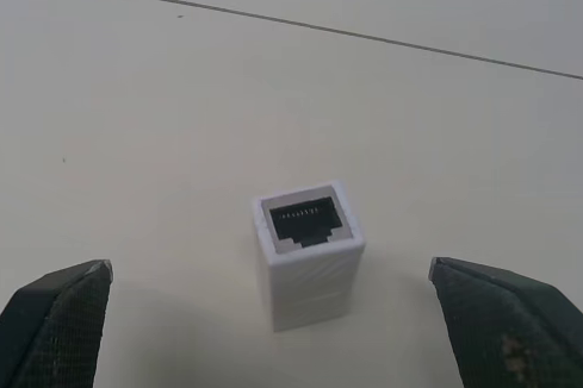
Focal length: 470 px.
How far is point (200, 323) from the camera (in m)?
0.120
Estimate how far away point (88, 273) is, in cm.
8.9
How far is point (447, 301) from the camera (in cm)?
9.4
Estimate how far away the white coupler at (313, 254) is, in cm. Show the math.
True size ≈ 2.2 cm
Endpoints: (262, 264), (364, 246)
Size in pixels = √((364 - 262)² + (264 - 246)²) = 104 px
Depth = focal length × true size / size in pixels = 470 × 2.2 / 104 = 9.9 cm
